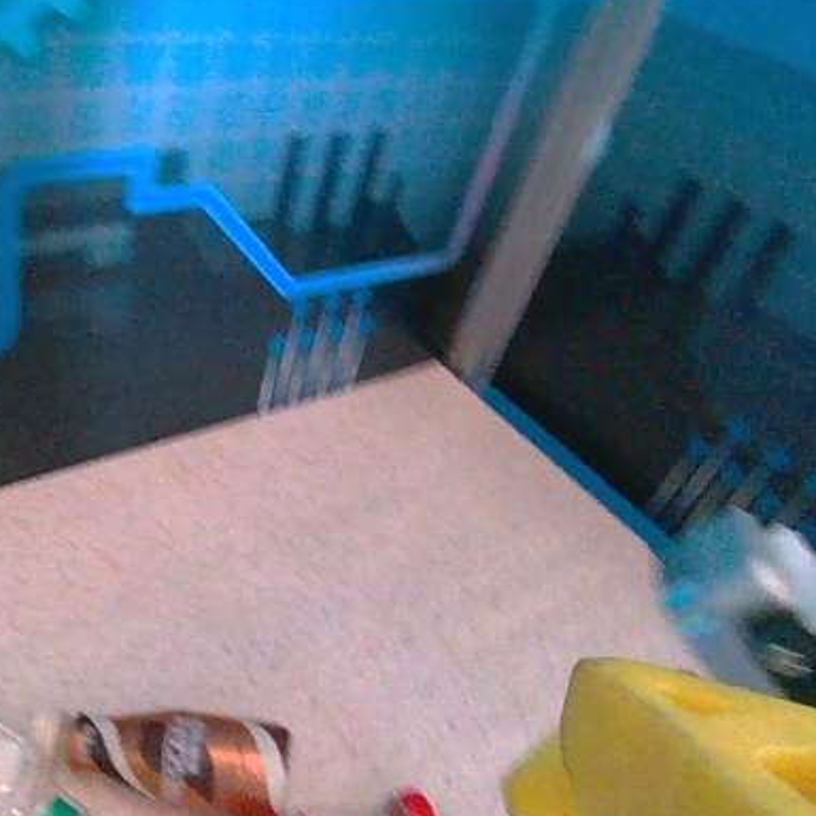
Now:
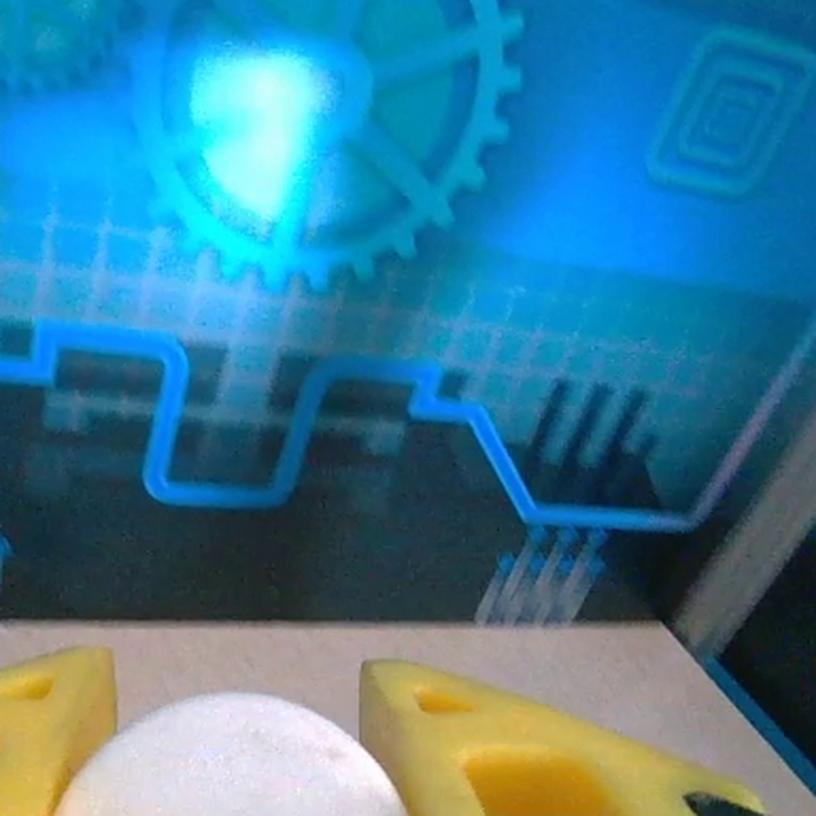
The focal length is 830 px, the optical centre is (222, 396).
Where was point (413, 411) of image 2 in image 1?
[133, 207]
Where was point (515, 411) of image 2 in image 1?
[250, 182]
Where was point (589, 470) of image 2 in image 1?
[342, 229]
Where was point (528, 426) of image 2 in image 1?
[268, 195]
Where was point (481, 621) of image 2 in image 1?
[264, 410]
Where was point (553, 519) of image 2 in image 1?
[315, 289]
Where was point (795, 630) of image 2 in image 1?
[553, 340]
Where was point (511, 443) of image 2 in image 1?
[253, 218]
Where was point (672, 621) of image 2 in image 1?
[446, 356]
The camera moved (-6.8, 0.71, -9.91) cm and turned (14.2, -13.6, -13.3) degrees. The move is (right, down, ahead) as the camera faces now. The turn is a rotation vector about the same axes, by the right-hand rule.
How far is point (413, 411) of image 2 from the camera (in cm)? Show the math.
In image 1: (133, 207)
Lens distortion: small
Corrected for the turn = (133, 207) rotated by (-14.2, 13.6, 13.3) degrees = (351, 422)
Disparity in x = 351 - 413 = -62 px
Pixels from centre = 351 - 222 = 129 px
Depth = (focal length × move right - pixels from centre × move ahead) / disparity = (830 × (-6.8) - 129 × (-9.91)) / (-62) = (-5644 - (-1278.39)) / (-62) = -4365.61 / (-62) = 70.4 cm
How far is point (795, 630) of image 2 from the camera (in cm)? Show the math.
In image 1: (553, 340)
Lens distortion: too large to triangulate
Depth ≈ 84.5 cm
